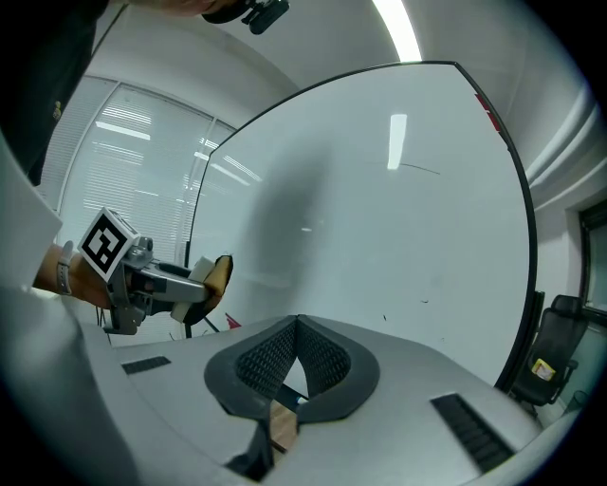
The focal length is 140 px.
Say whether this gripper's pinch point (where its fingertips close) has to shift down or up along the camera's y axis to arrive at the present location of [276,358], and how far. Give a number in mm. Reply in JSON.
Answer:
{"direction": "down", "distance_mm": 20}

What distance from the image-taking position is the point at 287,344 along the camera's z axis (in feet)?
0.282

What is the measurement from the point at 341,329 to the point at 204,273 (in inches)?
7.46

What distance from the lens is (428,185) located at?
17.4 centimetres

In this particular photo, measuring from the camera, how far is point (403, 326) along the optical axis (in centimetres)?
17.2

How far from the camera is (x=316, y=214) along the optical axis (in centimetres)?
27.8

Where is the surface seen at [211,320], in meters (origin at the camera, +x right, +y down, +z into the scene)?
(-0.379, 0.330, 0.488)

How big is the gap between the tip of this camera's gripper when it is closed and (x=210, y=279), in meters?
0.133

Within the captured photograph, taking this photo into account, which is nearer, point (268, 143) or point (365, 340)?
point (365, 340)

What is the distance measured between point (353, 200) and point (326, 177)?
79mm

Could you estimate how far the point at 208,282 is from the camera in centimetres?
16.7

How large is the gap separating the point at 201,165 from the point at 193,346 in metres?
1.357

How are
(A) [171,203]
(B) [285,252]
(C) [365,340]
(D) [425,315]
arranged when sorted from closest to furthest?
(C) [365,340] → (D) [425,315] → (B) [285,252] → (A) [171,203]

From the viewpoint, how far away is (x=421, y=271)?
171mm

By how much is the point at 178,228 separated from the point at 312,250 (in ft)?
3.737

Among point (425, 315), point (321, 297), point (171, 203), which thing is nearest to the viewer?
point (425, 315)

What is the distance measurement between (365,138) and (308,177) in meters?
0.145

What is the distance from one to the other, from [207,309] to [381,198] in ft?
1.039

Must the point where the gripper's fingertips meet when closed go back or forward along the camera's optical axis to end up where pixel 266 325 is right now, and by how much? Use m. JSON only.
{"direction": "back", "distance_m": 0.021}

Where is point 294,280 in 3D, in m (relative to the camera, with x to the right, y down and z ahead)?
(-0.017, 0.082, 0.288)

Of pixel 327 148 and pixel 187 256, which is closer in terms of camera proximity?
pixel 327 148

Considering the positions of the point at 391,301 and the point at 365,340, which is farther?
the point at 391,301

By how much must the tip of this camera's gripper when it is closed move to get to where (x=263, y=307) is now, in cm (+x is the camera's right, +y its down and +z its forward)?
(-9.1, 11.2, 22.4)

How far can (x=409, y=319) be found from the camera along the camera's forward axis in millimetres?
170

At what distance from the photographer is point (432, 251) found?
0.541 feet

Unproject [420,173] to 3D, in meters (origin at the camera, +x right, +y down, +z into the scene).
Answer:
(0.192, -0.110, 0.180)

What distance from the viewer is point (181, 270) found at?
0.210 metres
